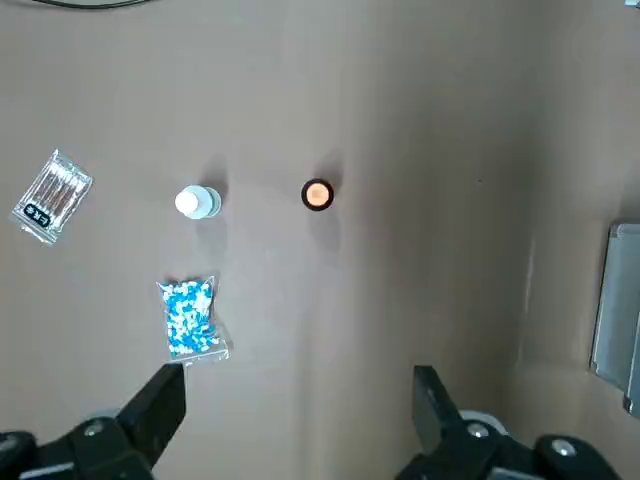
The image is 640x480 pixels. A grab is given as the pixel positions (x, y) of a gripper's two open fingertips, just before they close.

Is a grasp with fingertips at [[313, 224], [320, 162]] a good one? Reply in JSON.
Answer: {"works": true}

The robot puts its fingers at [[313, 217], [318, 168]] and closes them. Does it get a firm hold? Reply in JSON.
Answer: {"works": true}

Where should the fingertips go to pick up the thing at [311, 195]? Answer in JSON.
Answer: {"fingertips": [[296, 183], [337, 207]]}

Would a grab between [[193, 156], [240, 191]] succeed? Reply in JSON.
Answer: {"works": false, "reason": "misses"}

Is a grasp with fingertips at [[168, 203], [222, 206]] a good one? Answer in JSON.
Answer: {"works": true}

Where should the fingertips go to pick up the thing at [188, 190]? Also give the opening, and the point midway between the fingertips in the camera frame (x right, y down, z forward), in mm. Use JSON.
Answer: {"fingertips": [[172, 216], [220, 190]], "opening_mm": 73, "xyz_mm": [-169, -57, 523]}

